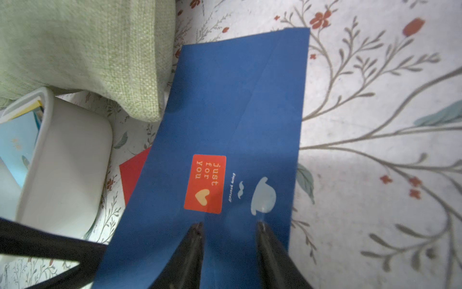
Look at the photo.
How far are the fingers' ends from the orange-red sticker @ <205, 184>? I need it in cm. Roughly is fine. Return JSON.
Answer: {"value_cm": 4}
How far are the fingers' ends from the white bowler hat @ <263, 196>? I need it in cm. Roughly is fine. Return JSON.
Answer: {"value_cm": 3}
